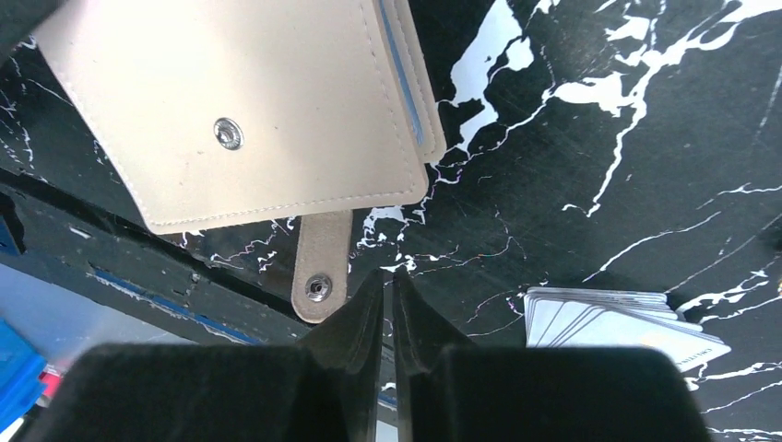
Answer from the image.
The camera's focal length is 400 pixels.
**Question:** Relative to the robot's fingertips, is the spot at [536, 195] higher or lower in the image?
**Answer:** higher

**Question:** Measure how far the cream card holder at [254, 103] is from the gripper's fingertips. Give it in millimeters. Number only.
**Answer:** 78

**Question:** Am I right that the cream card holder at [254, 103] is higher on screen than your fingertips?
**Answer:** yes

